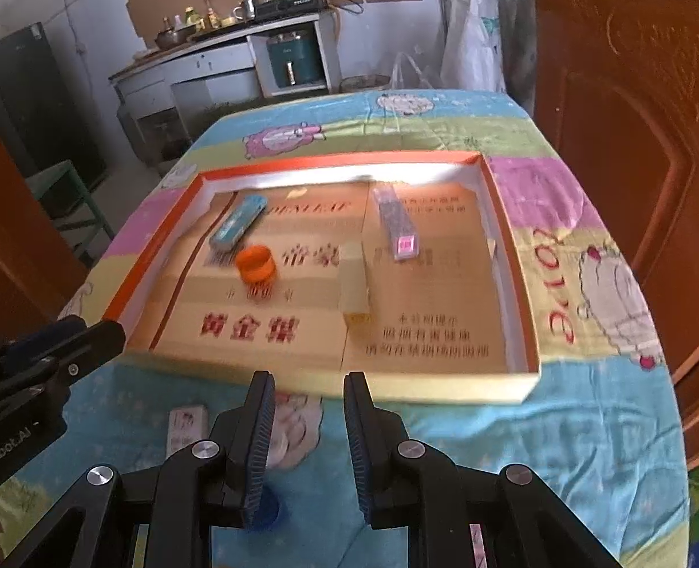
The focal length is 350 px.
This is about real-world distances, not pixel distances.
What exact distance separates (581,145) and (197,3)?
2.13m

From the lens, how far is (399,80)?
111.9cm

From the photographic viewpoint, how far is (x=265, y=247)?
27.0 centimetres

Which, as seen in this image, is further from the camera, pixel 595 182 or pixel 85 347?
pixel 595 182

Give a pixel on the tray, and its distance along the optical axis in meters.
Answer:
(513,265), 0.218 meters

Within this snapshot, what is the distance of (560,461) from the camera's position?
0.15 m

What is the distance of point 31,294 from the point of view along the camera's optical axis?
0.814 feet

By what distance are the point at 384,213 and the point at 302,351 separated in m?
0.12

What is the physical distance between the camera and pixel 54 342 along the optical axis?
139 mm

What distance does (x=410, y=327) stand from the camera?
0.23m

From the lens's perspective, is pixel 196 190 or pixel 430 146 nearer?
pixel 196 190

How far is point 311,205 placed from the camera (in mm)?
329

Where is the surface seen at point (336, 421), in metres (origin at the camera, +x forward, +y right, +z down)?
(0.189, -0.006, 0.078)

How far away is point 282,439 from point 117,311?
6.78 inches

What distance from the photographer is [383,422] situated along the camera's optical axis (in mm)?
93

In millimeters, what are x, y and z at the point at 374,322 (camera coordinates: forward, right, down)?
(231, 17, 25)

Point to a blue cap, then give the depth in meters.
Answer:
(267, 514), 0.153 meters

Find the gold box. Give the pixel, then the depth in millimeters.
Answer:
(354,279), 234 millimeters

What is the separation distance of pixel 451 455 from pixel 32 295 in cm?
39.0

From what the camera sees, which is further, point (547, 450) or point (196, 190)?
point (196, 190)
